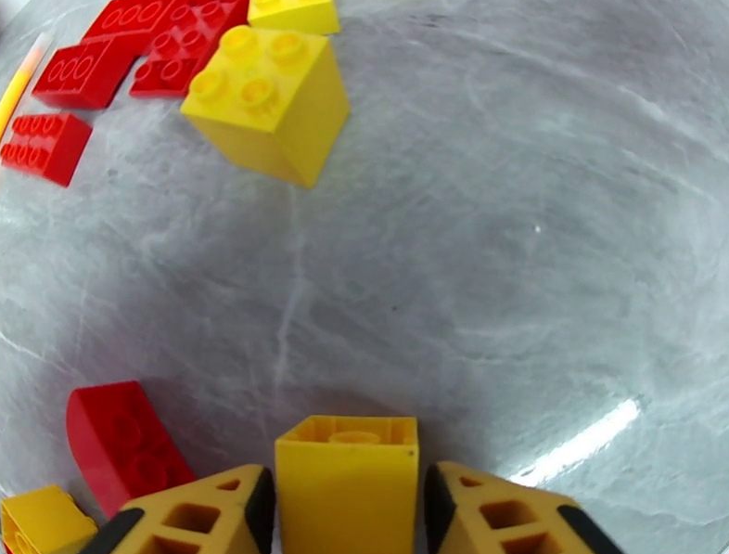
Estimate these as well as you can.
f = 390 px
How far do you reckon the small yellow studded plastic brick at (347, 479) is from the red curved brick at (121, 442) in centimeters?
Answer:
about 7.3 cm
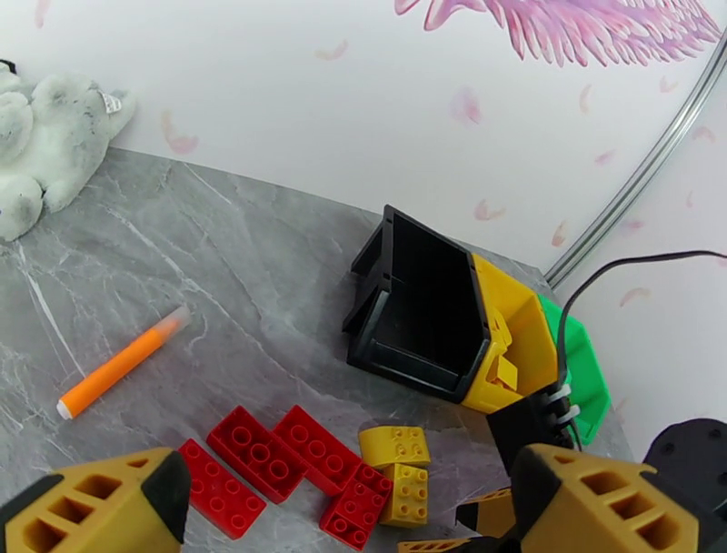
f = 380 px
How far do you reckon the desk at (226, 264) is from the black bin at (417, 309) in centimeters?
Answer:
about 22.1 cm
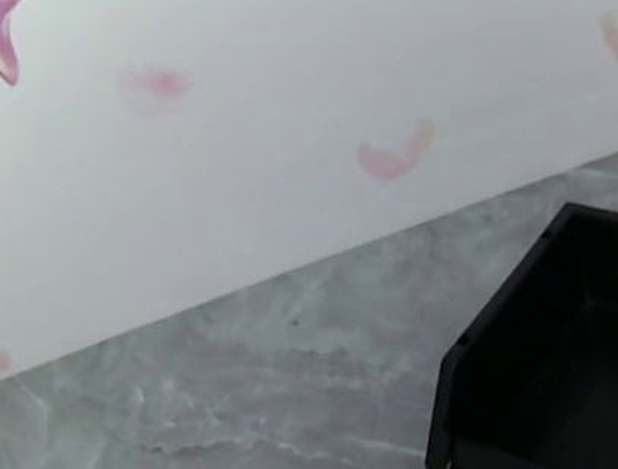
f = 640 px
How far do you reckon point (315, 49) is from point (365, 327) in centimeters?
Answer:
about 21.5 cm
